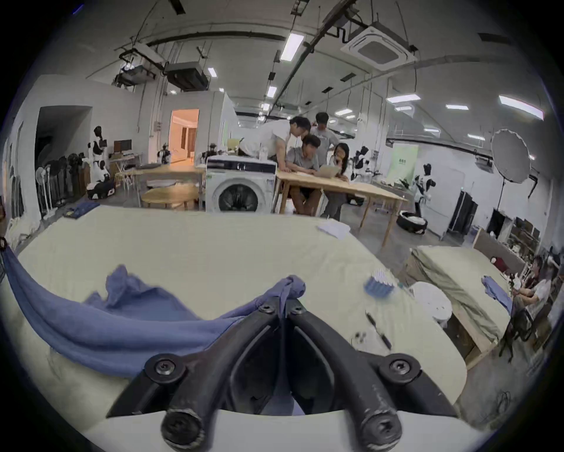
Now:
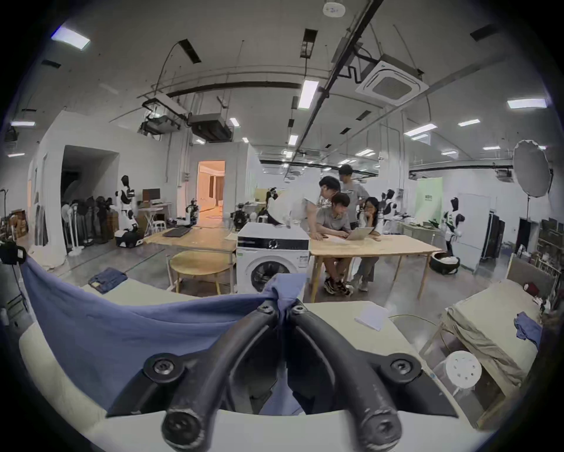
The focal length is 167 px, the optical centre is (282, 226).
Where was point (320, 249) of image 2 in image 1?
[287, 175]
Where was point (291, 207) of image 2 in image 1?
[261, 139]
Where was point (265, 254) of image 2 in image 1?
[233, 176]
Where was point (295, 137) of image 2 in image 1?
[274, 89]
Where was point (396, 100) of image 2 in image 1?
[381, 65]
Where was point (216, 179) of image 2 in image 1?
[188, 130]
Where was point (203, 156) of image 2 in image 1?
[177, 105]
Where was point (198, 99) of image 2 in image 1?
[177, 48]
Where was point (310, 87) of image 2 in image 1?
[295, 41]
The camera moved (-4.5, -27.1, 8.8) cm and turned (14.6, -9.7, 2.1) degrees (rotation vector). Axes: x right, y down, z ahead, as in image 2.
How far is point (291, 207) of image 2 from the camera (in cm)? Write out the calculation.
Same point in image 1: (261, 139)
Lens distortion: too large to triangulate
Estimated depth ≈ 175.3 cm
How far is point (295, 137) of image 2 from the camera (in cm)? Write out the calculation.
Same point in image 1: (274, 89)
Lens distortion: too large to triangulate
Estimated depth ≈ 604.0 cm
